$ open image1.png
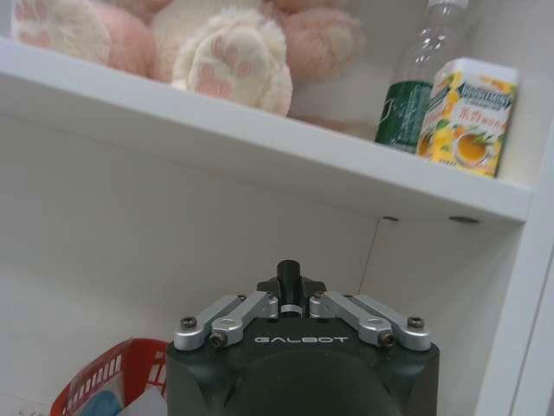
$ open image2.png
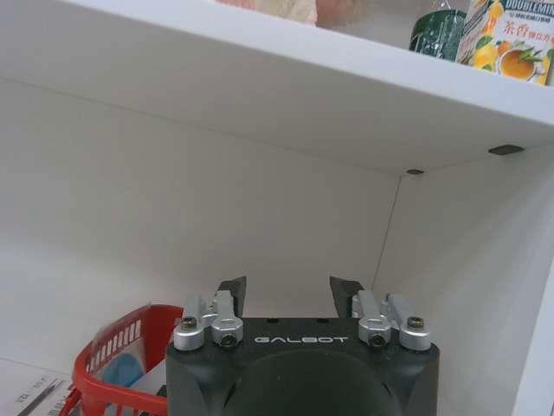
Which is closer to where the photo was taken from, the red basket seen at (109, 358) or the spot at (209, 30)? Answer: the spot at (209, 30)
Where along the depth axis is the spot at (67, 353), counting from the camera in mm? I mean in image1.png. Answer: 402 mm
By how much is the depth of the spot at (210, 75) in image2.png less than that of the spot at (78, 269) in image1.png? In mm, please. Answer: 191 mm
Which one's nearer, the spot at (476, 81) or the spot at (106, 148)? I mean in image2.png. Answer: the spot at (476, 81)
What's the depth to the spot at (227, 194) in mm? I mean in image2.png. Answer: 395 mm
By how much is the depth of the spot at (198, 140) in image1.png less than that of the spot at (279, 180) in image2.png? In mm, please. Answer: 181 mm
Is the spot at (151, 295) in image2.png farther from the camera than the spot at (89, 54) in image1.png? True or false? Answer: true
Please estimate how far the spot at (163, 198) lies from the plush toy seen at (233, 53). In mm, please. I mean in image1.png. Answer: 255 mm
